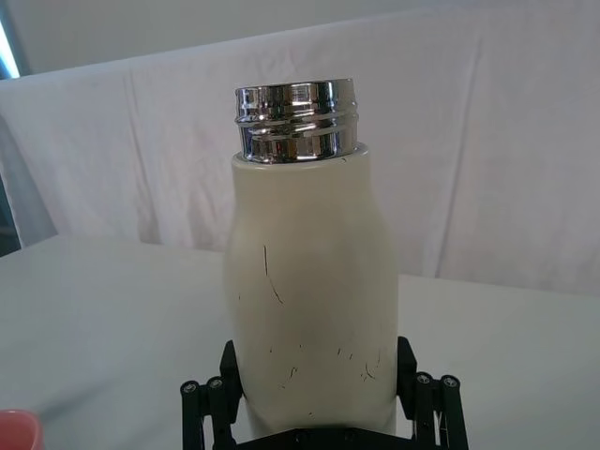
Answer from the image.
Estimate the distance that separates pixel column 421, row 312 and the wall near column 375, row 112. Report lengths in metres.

0.250

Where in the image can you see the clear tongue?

No clear tongue in this image.

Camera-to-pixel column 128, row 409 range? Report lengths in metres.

0.303

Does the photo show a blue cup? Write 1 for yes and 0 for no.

0

